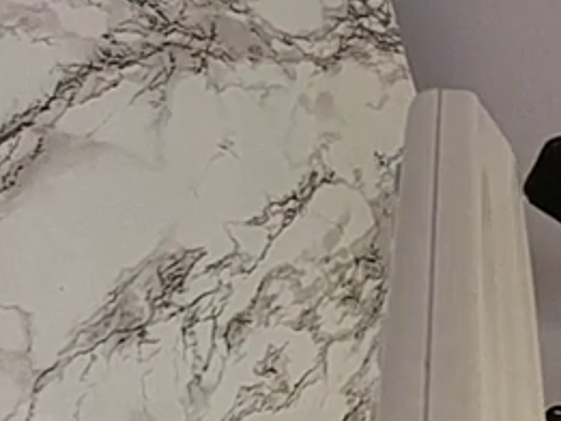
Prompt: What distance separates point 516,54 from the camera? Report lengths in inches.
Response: Depth: 24in.

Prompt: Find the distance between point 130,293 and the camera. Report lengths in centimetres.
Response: About 38cm from the camera.

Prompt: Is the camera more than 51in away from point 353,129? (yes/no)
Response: No.

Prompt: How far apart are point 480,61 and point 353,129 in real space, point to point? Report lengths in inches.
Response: About 7in apart.

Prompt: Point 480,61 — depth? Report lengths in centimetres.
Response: 64cm or so.

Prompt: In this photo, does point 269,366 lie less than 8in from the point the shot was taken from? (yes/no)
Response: No.

